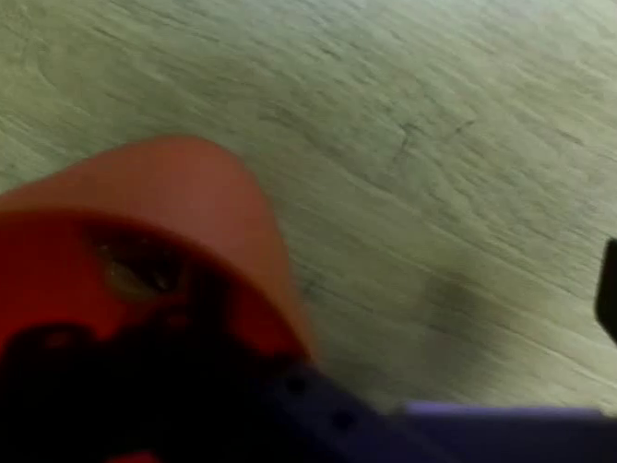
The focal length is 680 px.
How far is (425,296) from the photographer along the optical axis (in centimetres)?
23.6

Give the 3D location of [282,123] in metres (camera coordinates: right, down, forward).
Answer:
(-0.009, -0.035, 0.218)

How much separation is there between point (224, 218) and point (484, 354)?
127 mm

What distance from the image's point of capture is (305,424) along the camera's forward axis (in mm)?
85

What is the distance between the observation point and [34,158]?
22.3 cm

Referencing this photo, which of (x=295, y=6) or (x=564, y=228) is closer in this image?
(x=295, y=6)

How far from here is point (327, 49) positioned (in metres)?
0.211

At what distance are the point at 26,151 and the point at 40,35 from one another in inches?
1.53

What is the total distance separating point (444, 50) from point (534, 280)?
0.084 meters

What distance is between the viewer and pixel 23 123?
21.8cm

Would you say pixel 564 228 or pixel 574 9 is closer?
pixel 574 9

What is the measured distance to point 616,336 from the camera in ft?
0.519

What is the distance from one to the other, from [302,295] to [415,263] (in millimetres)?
40

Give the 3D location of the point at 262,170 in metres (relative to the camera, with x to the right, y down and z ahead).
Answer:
(-0.015, -0.020, 0.222)

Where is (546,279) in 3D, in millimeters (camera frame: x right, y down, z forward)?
(80, 16, 233)

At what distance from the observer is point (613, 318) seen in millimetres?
159

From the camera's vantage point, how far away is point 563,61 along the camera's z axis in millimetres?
211

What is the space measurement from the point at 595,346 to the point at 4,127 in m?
0.214

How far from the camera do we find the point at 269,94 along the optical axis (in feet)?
0.706

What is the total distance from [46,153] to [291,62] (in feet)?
0.287
